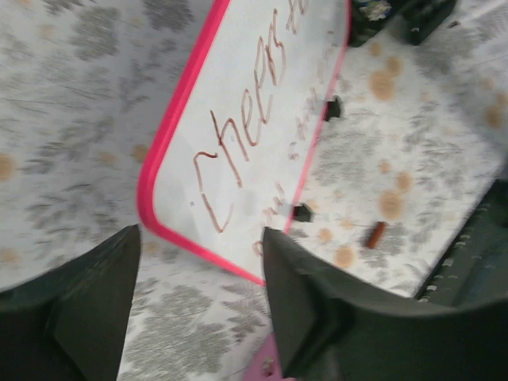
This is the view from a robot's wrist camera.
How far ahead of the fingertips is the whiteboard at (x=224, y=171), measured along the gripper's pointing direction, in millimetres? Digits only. 64
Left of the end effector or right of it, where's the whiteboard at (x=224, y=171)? right
